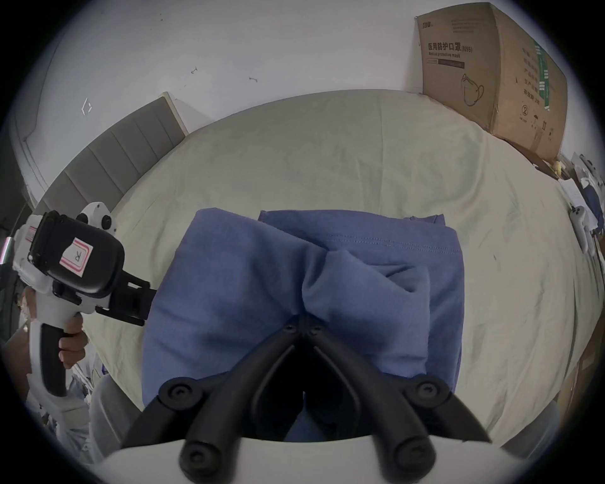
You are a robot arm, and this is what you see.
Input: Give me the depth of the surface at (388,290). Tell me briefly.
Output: Roughly 9.1 centimetres from the viewpoint.
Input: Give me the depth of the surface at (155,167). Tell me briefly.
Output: Roughly 60.9 centimetres from the viewpoint.
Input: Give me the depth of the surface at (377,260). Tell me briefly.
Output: Roughly 11.0 centimetres from the viewpoint.
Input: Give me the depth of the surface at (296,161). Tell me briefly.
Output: Roughly 24.8 centimetres from the viewpoint.
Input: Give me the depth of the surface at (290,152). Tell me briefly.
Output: Roughly 27.4 centimetres from the viewpoint.
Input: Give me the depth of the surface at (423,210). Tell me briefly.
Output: Roughly 14.9 centimetres from the viewpoint.
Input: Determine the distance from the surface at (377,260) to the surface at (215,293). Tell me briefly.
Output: It's about 10.9 centimetres.
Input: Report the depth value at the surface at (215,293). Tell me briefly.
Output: Maybe 10.7 centimetres.
